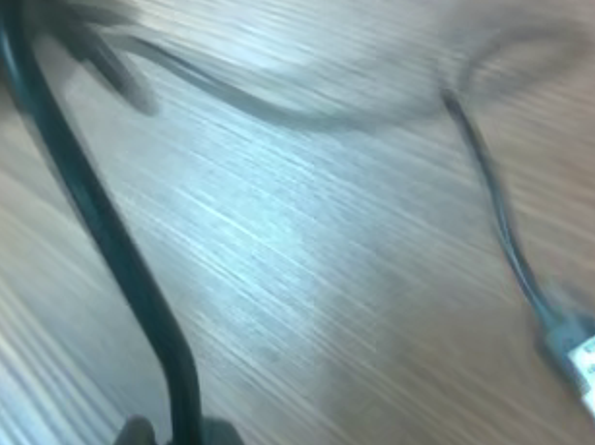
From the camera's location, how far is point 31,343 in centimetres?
23.1

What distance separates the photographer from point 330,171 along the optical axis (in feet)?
0.704

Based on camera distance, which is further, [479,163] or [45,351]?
[45,351]

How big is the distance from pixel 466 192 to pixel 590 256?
0.119 feet

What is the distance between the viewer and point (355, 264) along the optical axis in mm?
200

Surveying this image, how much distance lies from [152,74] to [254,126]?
5.9cm

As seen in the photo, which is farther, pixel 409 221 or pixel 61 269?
pixel 61 269

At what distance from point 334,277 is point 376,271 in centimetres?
1.3

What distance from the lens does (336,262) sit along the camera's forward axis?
20.3 centimetres

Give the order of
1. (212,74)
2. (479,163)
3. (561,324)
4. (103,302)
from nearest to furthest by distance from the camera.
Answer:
(561,324), (479,163), (103,302), (212,74)

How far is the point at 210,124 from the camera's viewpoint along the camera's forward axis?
23.8cm

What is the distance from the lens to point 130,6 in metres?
0.276

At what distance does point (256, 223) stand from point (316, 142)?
35mm

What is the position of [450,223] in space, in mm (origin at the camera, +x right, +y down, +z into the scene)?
(44, 0, 196)

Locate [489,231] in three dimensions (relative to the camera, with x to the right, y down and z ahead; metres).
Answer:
(0.053, 0.002, 0.191)

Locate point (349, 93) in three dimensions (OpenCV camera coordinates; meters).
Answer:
(0.017, -0.044, 0.222)

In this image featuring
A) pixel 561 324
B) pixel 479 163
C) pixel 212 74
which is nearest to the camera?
pixel 561 324

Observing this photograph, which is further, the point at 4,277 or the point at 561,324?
the point at 4,277

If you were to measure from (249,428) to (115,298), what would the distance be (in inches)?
2.77

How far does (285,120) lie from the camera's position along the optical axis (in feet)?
0.745

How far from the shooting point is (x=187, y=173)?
23.4 cm

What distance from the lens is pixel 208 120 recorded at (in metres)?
0.239

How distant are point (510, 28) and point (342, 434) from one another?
136 mm
